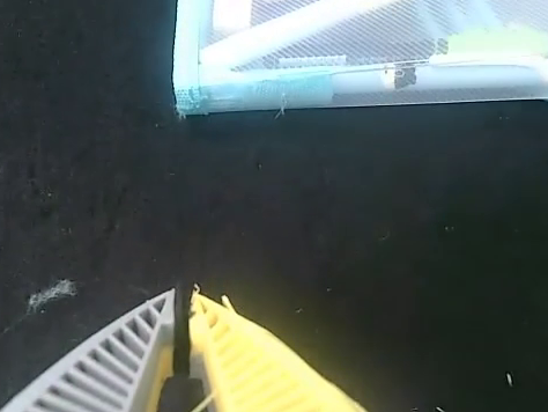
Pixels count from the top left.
What distance separates the surface at column 436, row 228 from the surface at column 154, row 31?
A) 54.1 cm
B) 23.5 cm
C) 15.5 cm
D) 35.7 cm
C

What distance is there between the surface at column 139, row 198 and the surface at column 503, row 358?
A) 25.0 cm
B) 9.0 cm
C) 15.0 cm
C

which is nearer, the surface at column 372, row 362 or the surface at column 154, row 31
A) the surface at column 154, row 31
B) the surface at column 372, row 362
B

how far away is the surface at column 436, row 228 from the camera in this shot
A) 21.3 cm
B) 9.4 cm
C) 14.2 cm
D) 31.9 cm
A

From the camera's point of view, is the surface at column 402, row 67 more than 10 cm away?
A) No
B) Yes
B

camera to the surface at column 139, row 198 distance pls
A) 21.4 cm
B) 45.6 cm
C) 207.4 cm
D) 97.2 cm
A

